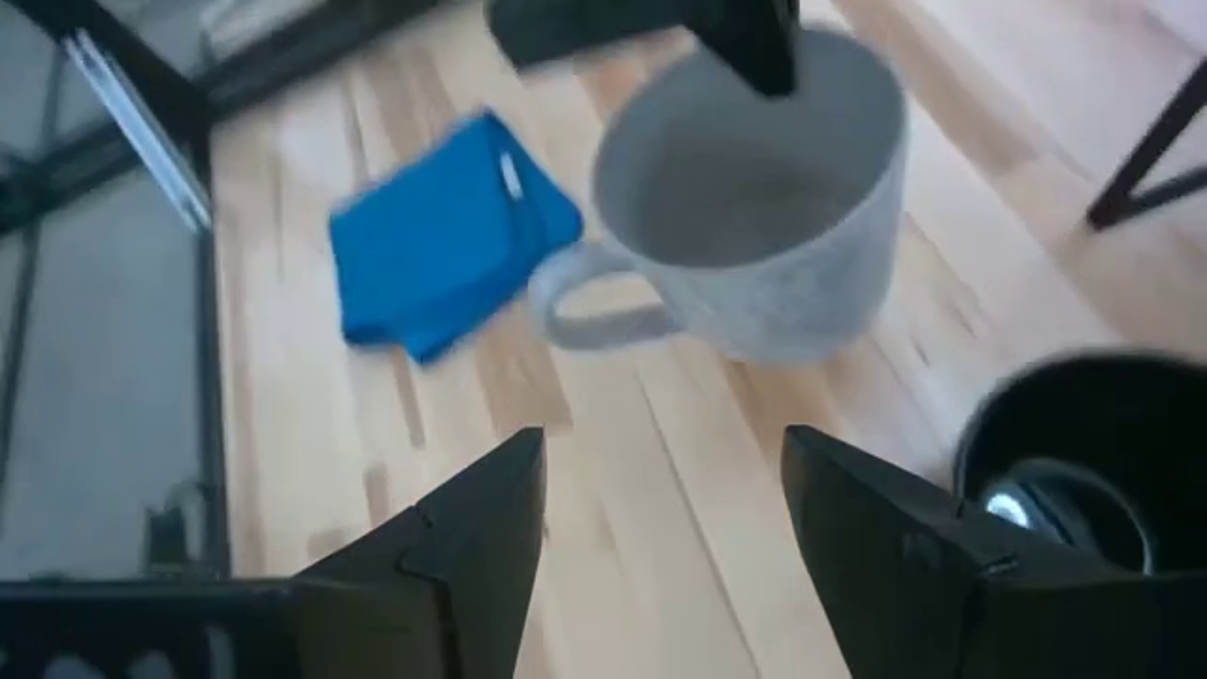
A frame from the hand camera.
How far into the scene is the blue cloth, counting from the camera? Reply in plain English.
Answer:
Relative to the camera, the blue cloth sits at a depth of 16.1 inches.
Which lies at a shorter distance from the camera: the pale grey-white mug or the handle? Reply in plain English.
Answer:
Between the pale grey-white mug and the handle, the one more in the foreground is the handle.
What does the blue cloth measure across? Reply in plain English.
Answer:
Edge to edge, the blue cloth spans 6.5 inches.
